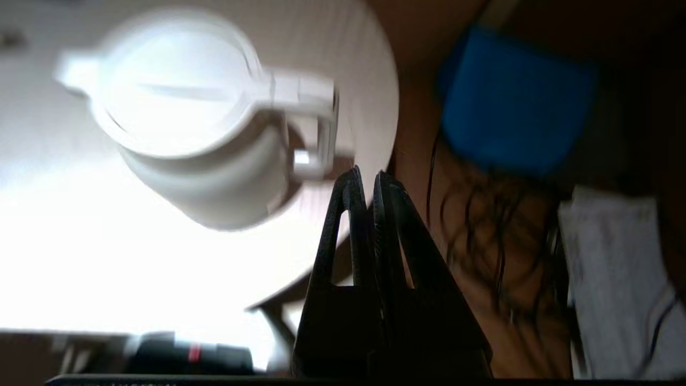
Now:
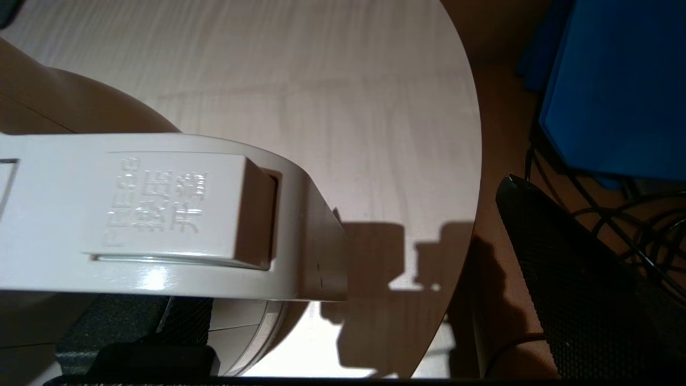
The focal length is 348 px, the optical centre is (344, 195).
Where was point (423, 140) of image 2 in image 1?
[362, 109]
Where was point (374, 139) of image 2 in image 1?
[335, 107]
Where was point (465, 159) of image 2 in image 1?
[383, 120]
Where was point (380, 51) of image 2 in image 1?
[341, 59]
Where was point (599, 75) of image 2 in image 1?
[473, 90]
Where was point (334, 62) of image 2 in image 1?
[314, 62]
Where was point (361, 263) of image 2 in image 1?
[326, 169]
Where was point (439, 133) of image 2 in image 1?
[370, 106]
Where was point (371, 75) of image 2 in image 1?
[335, 72]
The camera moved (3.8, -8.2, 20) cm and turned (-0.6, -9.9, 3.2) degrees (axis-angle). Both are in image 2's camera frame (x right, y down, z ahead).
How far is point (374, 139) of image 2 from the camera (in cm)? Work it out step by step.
Same point in image 1: (335, 107)
Lens distortion: small
With the camera's turn undone = (335, 107) rotated by (0.6, 9.9, -3.2) degrees = (390, 101)
Shift in y = 101 − 139 = -38 px
Pixels from centre = 101 − 195 = -94 px
Depth = (focal length × move down − pixels from centre × move ahead) / shift = (348 × (-8.2) − (-94) × 20) / (-38) = (-2853.6 − (-1880)) / (-38) = -973.6 / (-38) = 25.6 cm
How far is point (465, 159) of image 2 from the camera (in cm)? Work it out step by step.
Same point in image 1: (383, 120)
Lens distortion: small
With the camera's turn undone = (383, 120) rotated by (0.6, 9.9, -3.2) degrees = (441, 110)
Shift in y = 110 − 159 = -49 px
Pixels from centre = 110 − 195 = -85 px
Depth = (focal length × move down − pixels from centre × move ahead) / shift = (348 × (-8.2) − (-85) × 20) / (-49) = (-2853.6 − (-1700)) / (-49) = -1153.6 / (-49) = 23.5 cm
